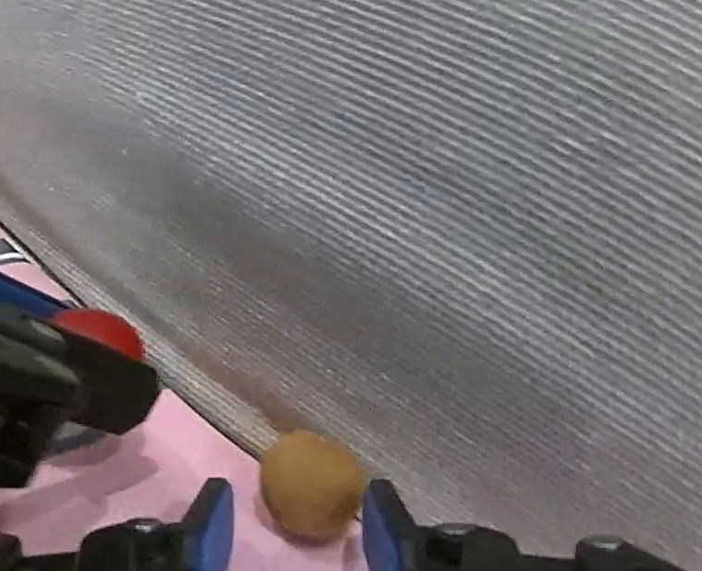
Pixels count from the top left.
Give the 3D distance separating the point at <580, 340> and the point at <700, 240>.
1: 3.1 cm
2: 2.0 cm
1
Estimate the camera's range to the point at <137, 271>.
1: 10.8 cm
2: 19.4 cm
2
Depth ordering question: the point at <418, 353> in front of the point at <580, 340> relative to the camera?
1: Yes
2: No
2
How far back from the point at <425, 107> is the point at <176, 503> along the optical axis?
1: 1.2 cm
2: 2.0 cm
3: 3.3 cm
3
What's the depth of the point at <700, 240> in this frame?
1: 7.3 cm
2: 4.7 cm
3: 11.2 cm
3
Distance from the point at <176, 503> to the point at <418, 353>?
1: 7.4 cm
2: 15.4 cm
1
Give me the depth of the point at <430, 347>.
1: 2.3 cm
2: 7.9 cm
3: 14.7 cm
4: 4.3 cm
3
